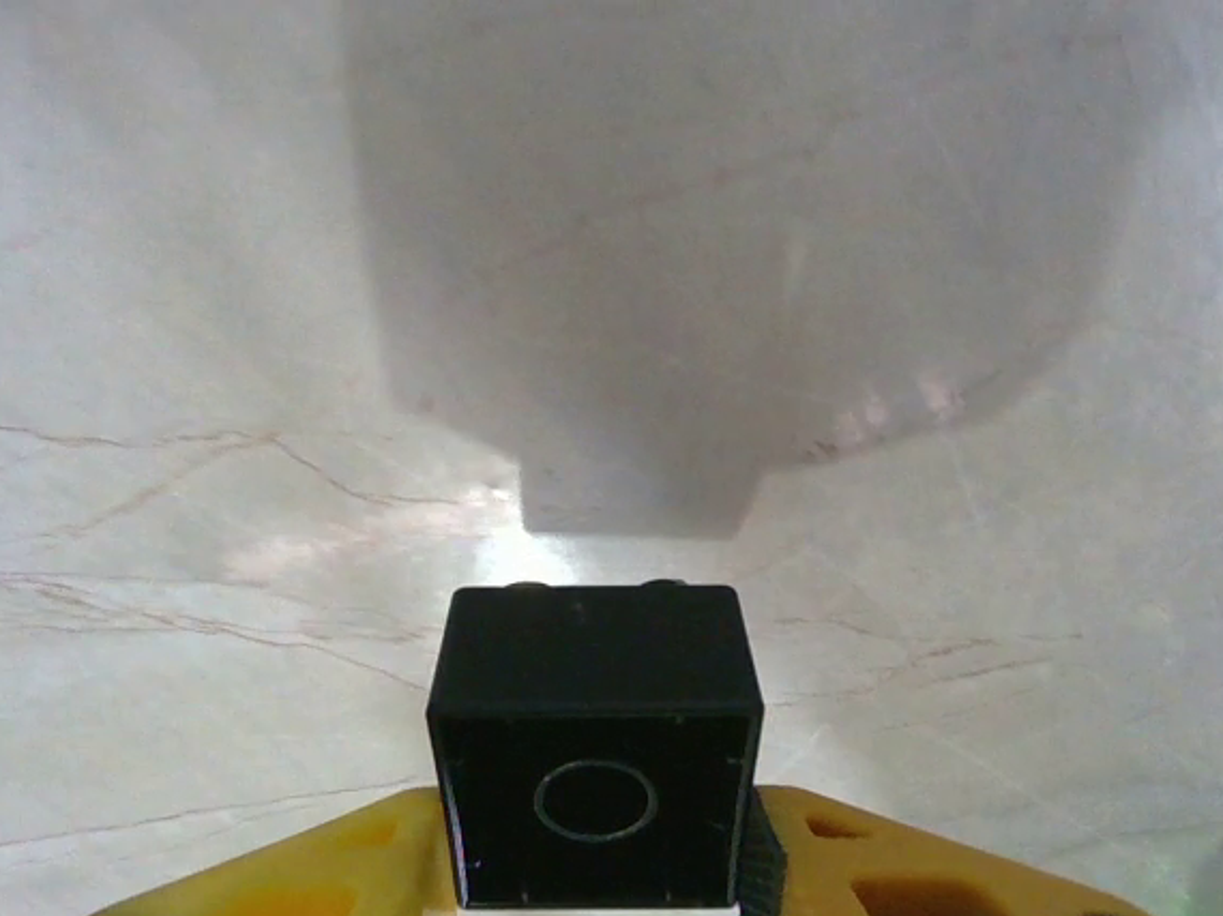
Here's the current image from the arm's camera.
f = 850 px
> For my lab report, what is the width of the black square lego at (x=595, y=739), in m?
0.031
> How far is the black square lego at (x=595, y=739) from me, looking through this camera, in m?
0.081
